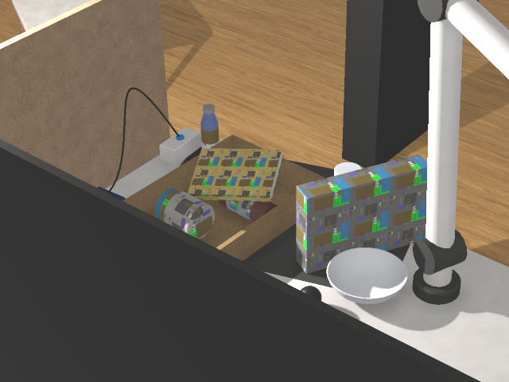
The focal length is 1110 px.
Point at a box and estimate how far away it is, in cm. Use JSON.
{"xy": [361, 211], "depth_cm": 243.6}
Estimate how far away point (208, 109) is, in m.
2.78
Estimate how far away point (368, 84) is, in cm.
404.6
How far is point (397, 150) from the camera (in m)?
4.32
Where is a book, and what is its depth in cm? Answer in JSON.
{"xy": [236, 174], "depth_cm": 261.3}
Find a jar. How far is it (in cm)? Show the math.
Position in the image: (185, 212)
Endpoints: (158, 199), (212, 225)
Size in the image = √((212 − 158)² + (225 − 199)²) = 60 px
Physical size ≈ 13.9 cm
Depth = focal length × physical size ÷ size in the image = 1110 × 13.9 ÷ 60 = 257.1 cm
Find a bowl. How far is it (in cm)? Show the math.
Position in the image: (367, 274)
Endpoints: (327, 275), (406, 275)
Size in the image = 406 − 327 = 79 px
Physical size ≈ 17.2 cm
Depth = focal length × physical size ÷ size in the image = 1110 × 17.2 ÷ 79 = 241.7 cm
